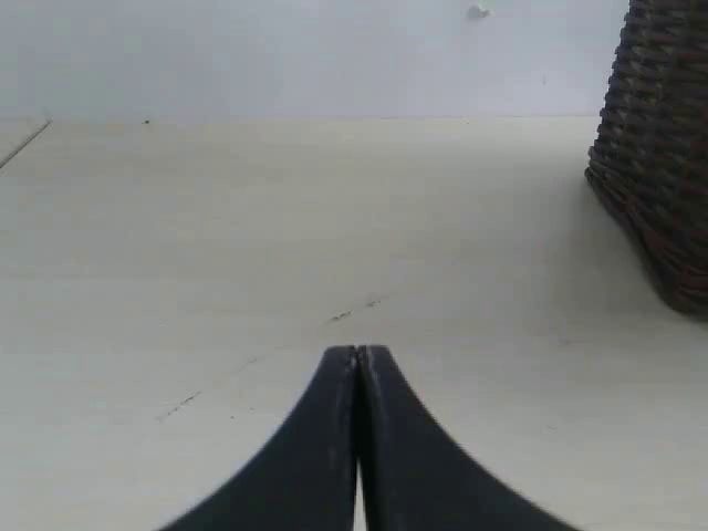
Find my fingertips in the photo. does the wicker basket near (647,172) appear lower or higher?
The wicker basket near (647,172) is higher in the photo.
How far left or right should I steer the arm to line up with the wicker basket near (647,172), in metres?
0.221 m right or so.
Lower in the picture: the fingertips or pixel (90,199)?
The fingertips are lower in the picture.
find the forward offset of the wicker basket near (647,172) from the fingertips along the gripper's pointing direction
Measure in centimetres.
Estimated 30.6 cm.
